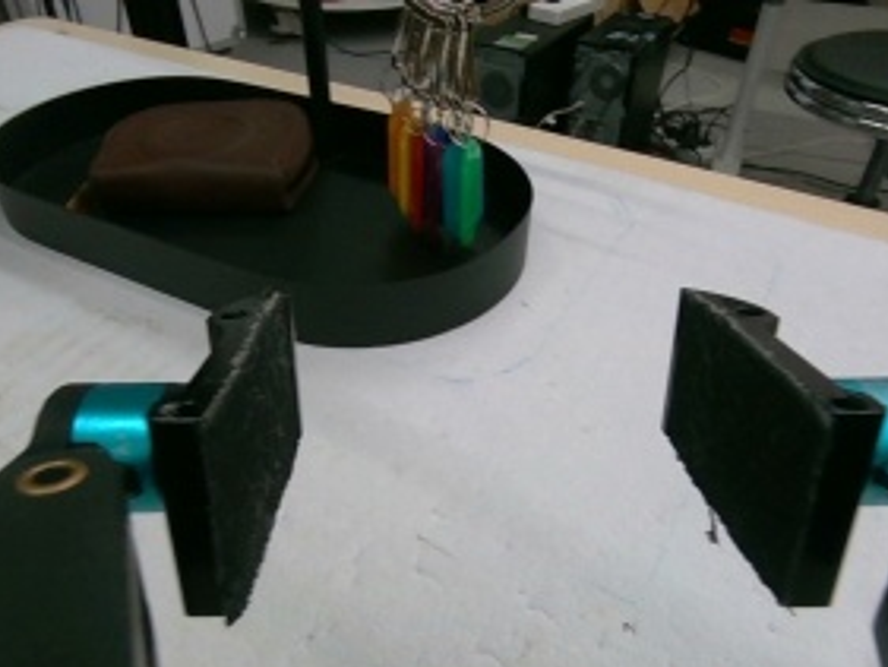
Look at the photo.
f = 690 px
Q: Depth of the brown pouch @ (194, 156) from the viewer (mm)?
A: 341 mm
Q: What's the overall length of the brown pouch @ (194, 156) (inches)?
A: 4.2 in
